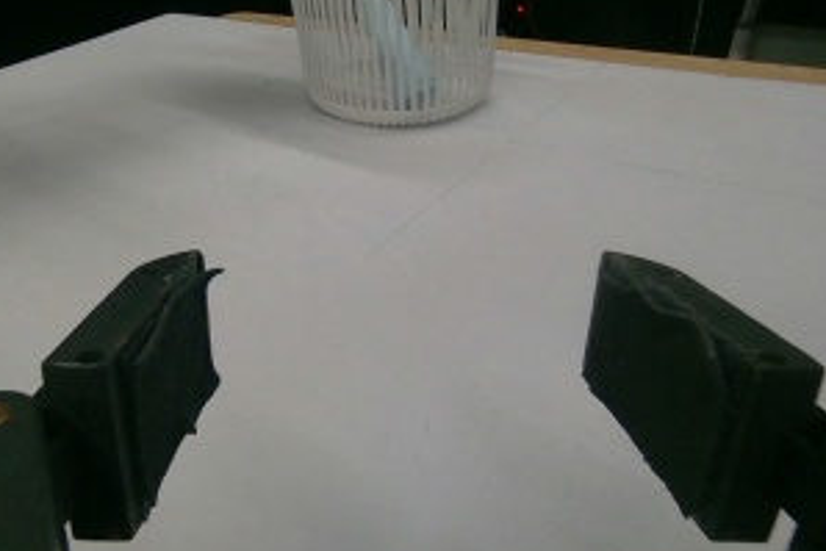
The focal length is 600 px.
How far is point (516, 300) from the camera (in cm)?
22.7
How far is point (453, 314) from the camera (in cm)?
22.5
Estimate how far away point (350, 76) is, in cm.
35.5
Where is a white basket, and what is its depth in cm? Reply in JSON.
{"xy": [394, 12], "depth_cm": 32.1}
